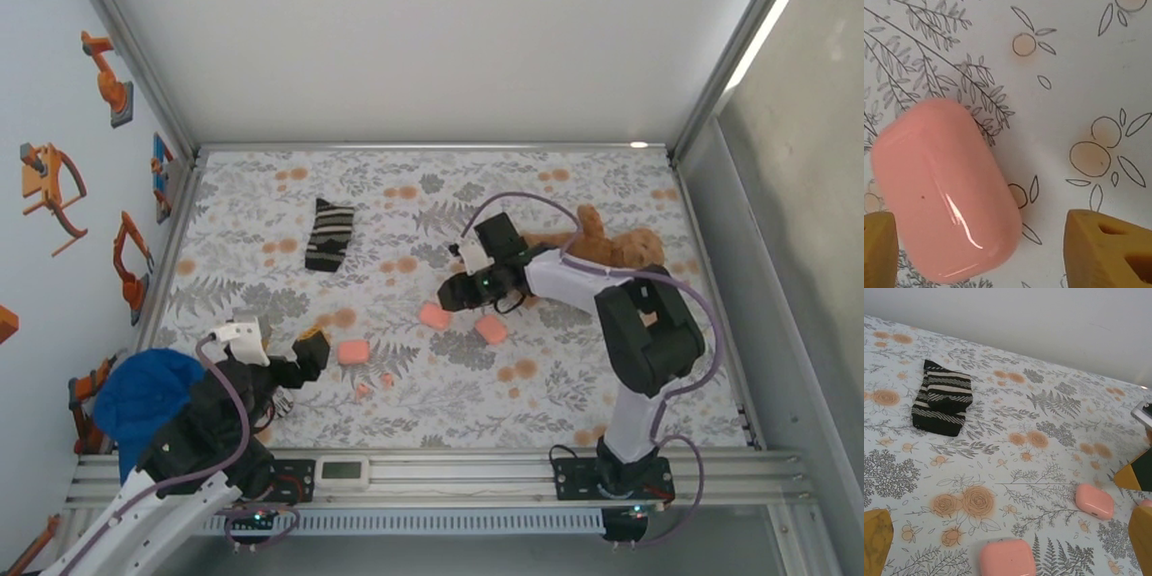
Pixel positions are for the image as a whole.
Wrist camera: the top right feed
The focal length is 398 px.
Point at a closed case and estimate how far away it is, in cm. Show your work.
Position in the image: (945, 188)
Opposite edges: (907, 111), (982, 273)
Apparent size = sqrt((982 - 907)^2 + (273 - 111)^2) = 179 px
True size ≈ 5.8 cm
Depth = focal length * true size / apparent size = 398 * 5.8 / 179 = 12.9 cm
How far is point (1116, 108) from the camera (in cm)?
12.1
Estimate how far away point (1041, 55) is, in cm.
13.3
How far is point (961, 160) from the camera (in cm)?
12.5
